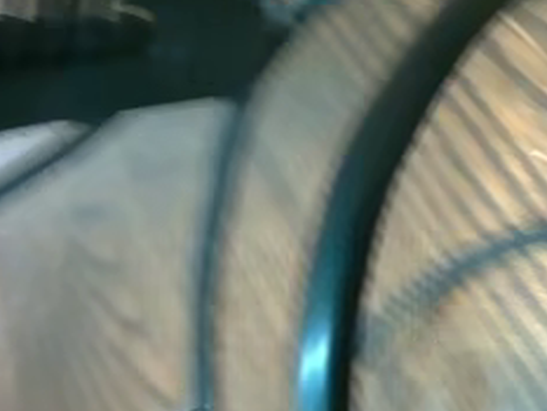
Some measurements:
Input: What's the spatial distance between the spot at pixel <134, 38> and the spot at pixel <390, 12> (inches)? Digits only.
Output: 3.1
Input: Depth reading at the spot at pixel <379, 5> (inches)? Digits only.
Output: 7.2
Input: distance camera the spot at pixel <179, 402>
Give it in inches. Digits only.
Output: 10.0
